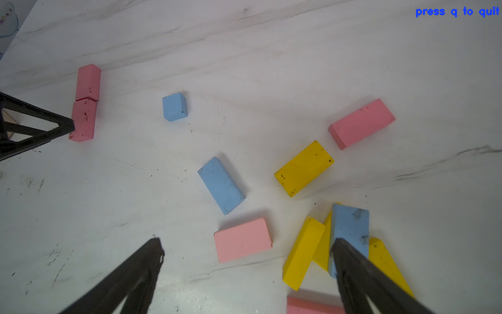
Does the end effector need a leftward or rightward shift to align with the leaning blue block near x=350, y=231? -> right
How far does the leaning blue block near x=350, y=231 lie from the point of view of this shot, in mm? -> about 161 millimeters
